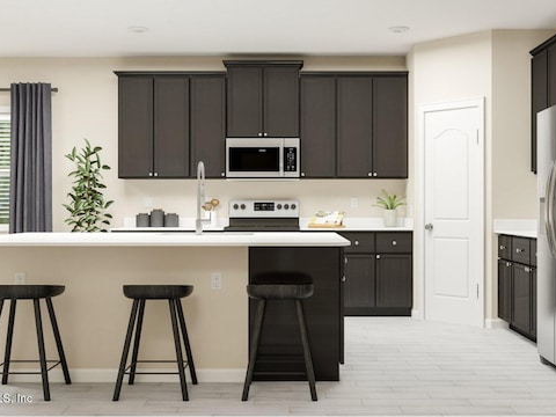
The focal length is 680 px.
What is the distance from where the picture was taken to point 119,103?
22.5 ft

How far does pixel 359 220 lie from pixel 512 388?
3325 millimetres

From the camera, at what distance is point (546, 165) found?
14.2 ft

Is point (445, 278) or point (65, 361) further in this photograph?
point (445, 278)

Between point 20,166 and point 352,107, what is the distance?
11.3 feet

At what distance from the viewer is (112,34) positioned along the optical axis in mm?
6198

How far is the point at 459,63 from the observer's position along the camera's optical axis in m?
6.18

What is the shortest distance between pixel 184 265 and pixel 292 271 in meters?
0.66

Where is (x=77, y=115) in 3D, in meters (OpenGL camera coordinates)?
(-2.11, 0.98, -7.15)

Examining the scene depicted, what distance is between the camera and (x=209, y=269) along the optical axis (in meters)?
4.14

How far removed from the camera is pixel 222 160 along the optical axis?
6.86 meters

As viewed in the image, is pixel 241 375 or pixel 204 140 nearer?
pixel 241 375

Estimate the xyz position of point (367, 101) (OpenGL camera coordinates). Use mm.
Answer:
(907, 1082, -6797)

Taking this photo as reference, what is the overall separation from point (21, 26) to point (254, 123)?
7.52 ft

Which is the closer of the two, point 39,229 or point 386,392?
point 386,392

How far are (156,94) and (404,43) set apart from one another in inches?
98.9

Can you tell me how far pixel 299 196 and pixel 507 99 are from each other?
2.31m

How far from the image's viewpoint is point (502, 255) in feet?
19.1

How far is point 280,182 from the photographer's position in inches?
279

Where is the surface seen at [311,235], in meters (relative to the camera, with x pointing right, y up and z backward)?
(0.22, -0.18, -4.50)

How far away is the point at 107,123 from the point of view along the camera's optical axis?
715cm
